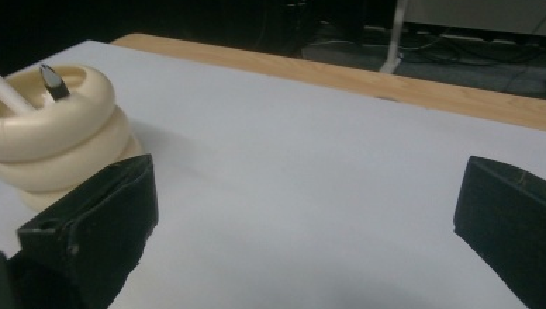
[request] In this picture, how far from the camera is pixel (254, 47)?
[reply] Approximately 155.7 cm
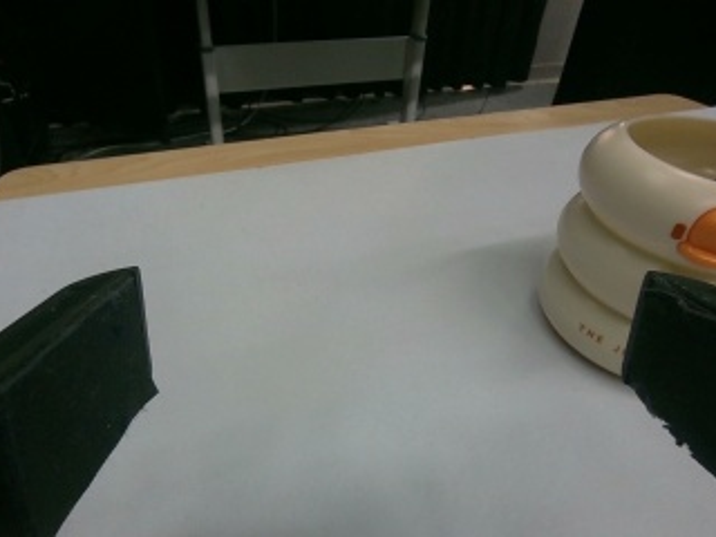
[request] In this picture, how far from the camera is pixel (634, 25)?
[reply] Approximately 102.3 cm
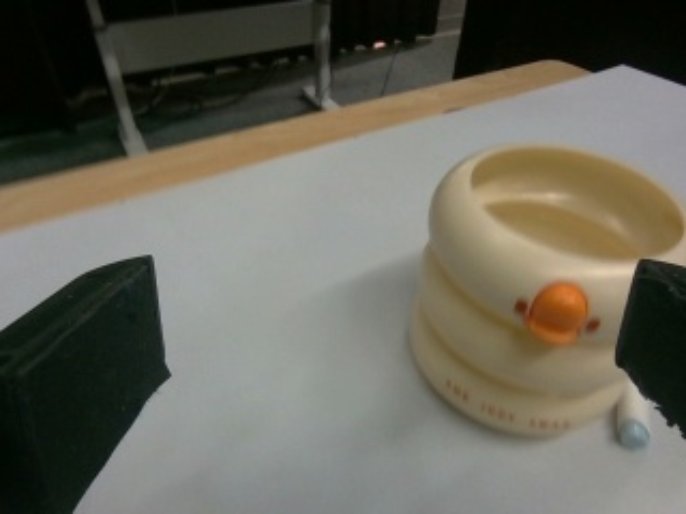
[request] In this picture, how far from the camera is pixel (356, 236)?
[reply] Approximately 31.0 cm
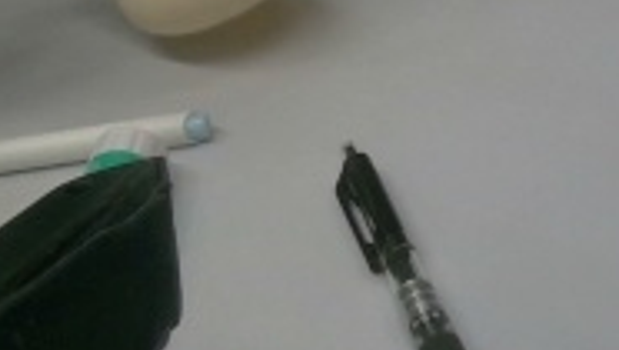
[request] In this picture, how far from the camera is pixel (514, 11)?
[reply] Approximately 33.2 cm
